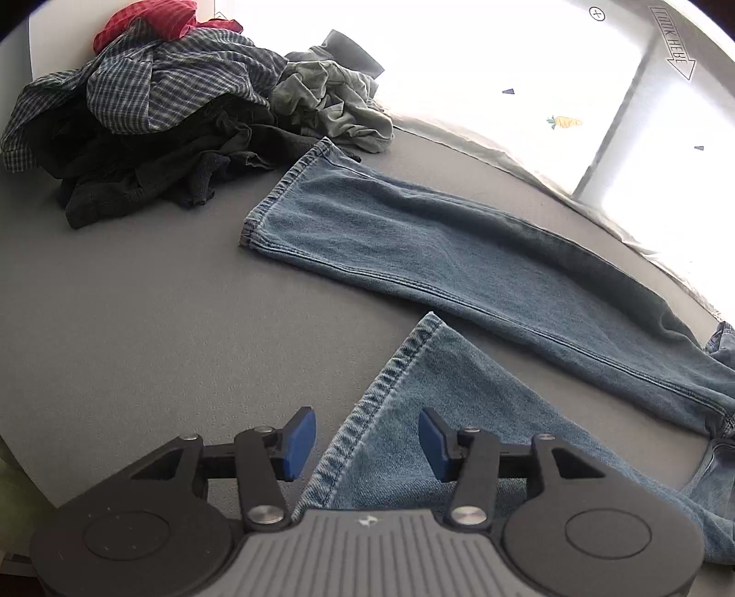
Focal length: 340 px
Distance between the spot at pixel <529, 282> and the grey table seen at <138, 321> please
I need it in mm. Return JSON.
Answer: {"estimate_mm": 400}
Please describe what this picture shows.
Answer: A gripper with blue-tipped fingers faces a pair of blue denim trousers spread on a grey surface, with a pile of crumpled clothes behind them.
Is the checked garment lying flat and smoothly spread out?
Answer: No, it is crumpled.
